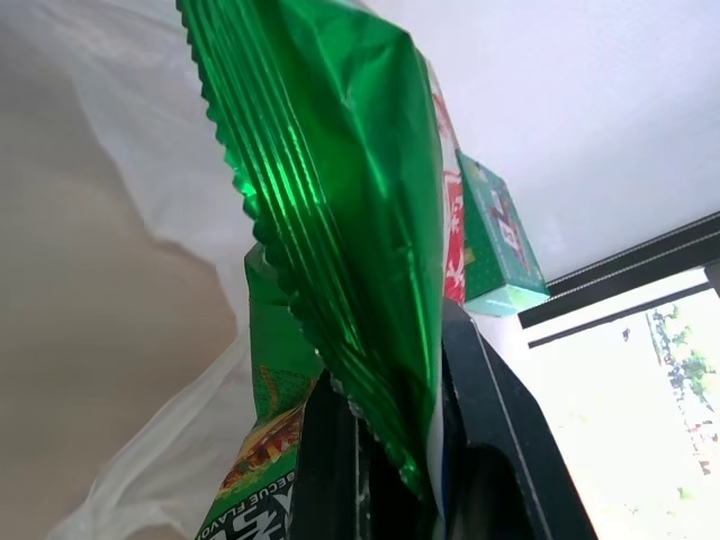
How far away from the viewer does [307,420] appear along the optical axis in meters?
0.07

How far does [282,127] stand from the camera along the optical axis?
0.06 meters

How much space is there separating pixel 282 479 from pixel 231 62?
2.98 inches

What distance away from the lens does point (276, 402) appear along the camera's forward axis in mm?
110

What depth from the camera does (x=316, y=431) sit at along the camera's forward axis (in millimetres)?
63

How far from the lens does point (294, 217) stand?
60 millimetres

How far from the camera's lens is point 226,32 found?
0.06 m

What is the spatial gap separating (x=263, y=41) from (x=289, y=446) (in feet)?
0.25

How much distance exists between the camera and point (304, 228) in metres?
0.06

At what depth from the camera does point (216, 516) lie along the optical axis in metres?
0.09

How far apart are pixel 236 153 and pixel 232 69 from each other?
0.038ft

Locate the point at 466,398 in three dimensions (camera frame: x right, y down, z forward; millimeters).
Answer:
(16, 19, 65)

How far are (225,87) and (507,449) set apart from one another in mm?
62

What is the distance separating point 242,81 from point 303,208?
0.76 inches

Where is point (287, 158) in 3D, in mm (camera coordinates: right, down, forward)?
(-9, -15, 61)

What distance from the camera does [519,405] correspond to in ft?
0.21

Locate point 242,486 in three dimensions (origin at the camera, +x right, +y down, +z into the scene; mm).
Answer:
(-24, 48, 96)
